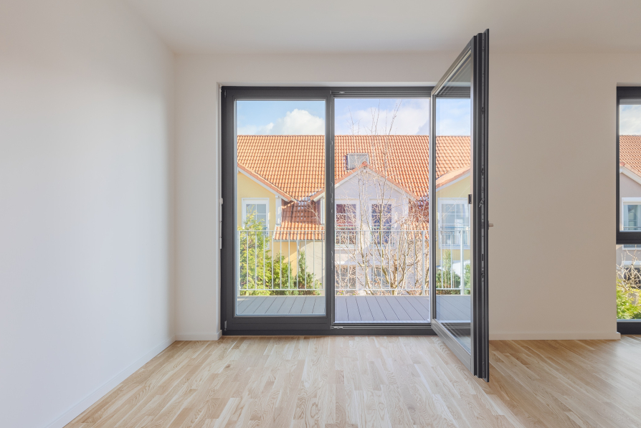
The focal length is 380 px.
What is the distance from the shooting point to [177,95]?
3.34 m

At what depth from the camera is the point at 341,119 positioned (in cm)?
463

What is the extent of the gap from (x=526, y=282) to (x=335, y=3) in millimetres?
2670

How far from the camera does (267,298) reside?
430cm

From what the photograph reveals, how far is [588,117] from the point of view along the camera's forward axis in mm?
3211

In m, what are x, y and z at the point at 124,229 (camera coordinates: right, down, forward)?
(-1.27, 0.10, 2.49)

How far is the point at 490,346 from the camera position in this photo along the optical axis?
10.0 ft

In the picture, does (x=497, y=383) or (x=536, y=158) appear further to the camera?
(x=536, y=158)

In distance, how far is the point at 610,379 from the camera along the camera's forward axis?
2322 mm

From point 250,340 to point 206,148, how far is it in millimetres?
1709

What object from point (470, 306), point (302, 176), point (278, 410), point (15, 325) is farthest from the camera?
point (302, 176)

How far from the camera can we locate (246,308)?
398cm

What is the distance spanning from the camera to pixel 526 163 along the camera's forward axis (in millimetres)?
3214

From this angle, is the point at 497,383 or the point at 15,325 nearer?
the point at 15,325

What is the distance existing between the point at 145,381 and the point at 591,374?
2885 millimetres

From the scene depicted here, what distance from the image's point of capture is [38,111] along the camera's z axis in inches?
69.8

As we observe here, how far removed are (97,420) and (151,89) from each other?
2.21 m

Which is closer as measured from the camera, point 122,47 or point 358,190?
point 122,47

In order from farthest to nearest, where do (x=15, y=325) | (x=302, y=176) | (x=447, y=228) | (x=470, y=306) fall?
(x=302, y=176) → (x=447, y=228) → (x=470, y=306) → (x=15, y=325)

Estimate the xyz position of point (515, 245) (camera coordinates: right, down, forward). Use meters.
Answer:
(1.68, 0.27, 3.20)

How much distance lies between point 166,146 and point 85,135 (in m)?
1.04

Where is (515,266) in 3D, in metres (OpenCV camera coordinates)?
(1.68, 0.45, 3.20)

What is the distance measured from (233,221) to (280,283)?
1290 mm
